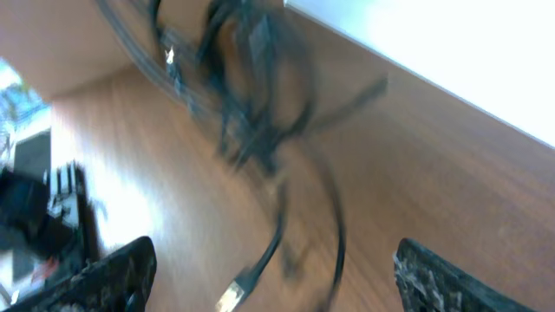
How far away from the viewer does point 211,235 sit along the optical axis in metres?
0.453

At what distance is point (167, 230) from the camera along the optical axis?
0.470 m

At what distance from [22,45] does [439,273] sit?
0.981m

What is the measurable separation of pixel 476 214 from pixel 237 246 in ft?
1.186

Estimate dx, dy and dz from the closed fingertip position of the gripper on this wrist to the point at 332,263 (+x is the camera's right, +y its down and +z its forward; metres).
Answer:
(0.081, 0.119, 0.304)

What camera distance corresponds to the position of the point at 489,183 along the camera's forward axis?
441mm

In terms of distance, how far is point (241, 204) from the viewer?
0.483 metres

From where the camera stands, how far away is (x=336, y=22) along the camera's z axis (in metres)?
0.804

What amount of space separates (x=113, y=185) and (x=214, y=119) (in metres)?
0.248

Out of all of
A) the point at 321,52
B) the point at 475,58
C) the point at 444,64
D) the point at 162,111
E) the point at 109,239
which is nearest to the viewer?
the point at 109,239

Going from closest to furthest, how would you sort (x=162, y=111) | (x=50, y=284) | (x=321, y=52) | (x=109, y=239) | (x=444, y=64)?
(x=50, y=284) → (x=109, y=239) → (x=444, y=64) → (x=162, y=111) → (x=321, y=52)

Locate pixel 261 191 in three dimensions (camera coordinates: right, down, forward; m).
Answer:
(-0.024, 0.065, 0.494)

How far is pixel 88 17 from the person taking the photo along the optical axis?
73.8 cm

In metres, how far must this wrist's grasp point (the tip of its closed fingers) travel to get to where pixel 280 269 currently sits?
0.335

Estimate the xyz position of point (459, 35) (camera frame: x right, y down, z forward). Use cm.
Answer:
(34.1, -22.2, 51.7)

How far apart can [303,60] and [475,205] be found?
1.679ft

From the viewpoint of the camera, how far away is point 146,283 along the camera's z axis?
0.301ft

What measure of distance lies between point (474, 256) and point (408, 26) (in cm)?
47.4

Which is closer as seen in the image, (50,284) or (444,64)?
(50,284)

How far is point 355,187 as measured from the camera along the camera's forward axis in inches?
18.60

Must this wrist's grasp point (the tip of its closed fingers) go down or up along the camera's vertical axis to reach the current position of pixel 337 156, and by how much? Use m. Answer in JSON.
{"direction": "up", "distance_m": 0.032}

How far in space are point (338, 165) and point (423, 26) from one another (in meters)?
0.347

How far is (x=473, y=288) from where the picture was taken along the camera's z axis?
0.062 metres

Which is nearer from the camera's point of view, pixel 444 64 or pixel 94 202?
pixel 94 202

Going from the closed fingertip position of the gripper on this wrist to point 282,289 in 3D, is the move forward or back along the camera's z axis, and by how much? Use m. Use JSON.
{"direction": "forward", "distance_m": 0.290}

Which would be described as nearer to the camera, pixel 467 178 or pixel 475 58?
pixel 467 178

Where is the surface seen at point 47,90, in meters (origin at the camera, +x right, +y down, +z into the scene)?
(-0.650, -0.183, 0.795)
